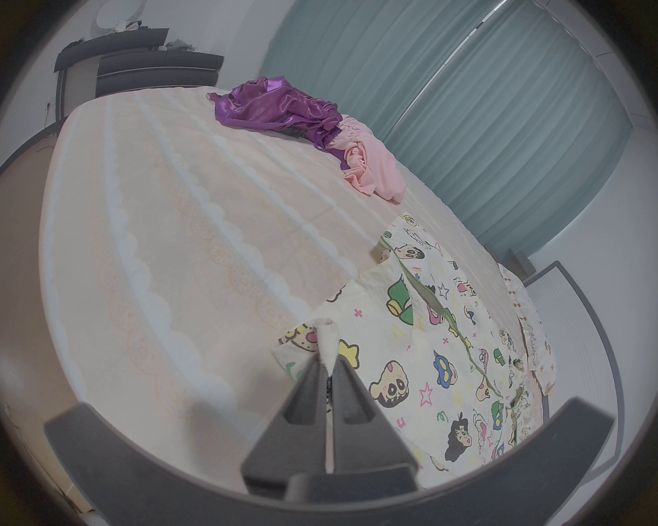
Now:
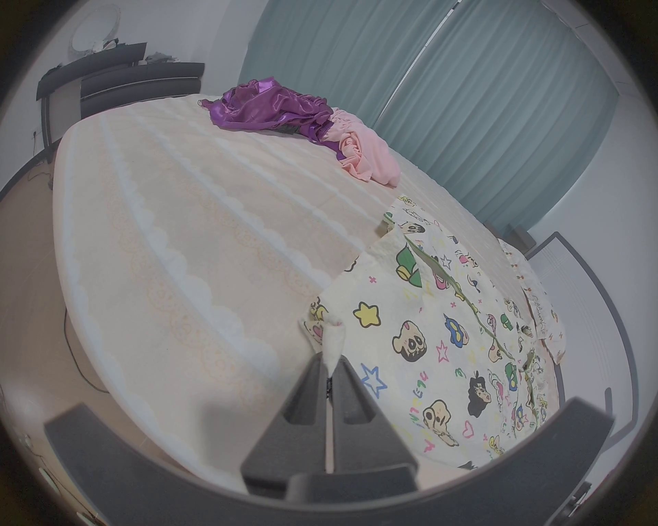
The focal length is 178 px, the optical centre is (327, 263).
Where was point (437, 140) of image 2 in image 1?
[446, 159]
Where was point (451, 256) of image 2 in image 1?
[449, 284]
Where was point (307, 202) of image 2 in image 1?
[299, 214]
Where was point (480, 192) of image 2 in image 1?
[484, 215]
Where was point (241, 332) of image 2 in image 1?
[198, 365]
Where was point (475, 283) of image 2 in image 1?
[471, 314]
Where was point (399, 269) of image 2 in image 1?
[390, 303]
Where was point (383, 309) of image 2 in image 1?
[364, 350]
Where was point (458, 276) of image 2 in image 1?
[454, 307]
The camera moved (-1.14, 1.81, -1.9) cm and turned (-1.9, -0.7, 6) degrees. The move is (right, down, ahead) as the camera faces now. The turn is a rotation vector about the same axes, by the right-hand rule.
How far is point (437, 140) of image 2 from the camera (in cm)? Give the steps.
Match in image 1: (446, 159)
Lens distortion: too large to triangulate
Depth ≈ 106.2 cm
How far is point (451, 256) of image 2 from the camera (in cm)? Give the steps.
Match in image 1: (449, 284)
Lens distortion: too large to triangulate
Depth ≈ 29.2 cm
